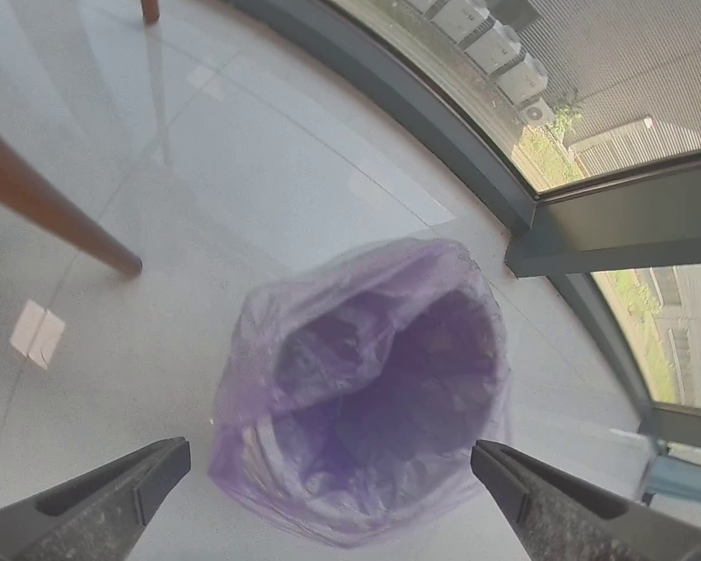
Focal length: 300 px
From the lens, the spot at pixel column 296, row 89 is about 44.9 cm away.
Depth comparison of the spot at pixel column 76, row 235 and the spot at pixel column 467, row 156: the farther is the spot at pixel column 467, row 156.
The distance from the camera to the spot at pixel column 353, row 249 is 47.5 cm.
